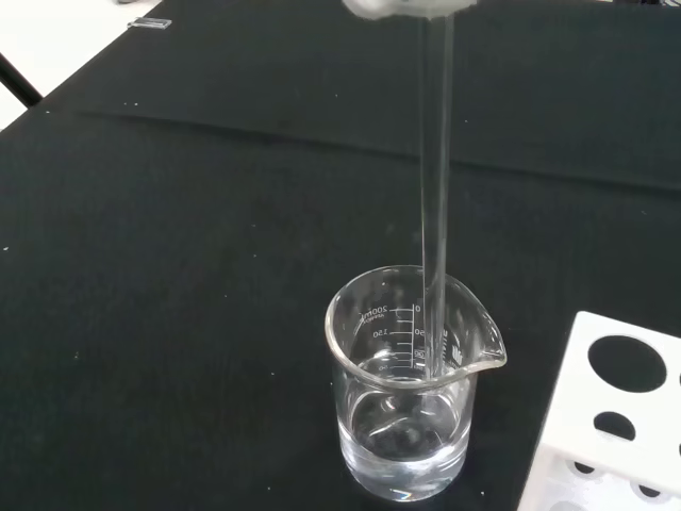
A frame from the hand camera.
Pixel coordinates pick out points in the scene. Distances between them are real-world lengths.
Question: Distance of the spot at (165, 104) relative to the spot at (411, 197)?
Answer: They're about 0.261 meters apart.

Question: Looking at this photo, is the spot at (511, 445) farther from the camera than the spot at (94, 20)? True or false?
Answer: False.

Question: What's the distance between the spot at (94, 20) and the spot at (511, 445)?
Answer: That's roughly 2.659 meters.

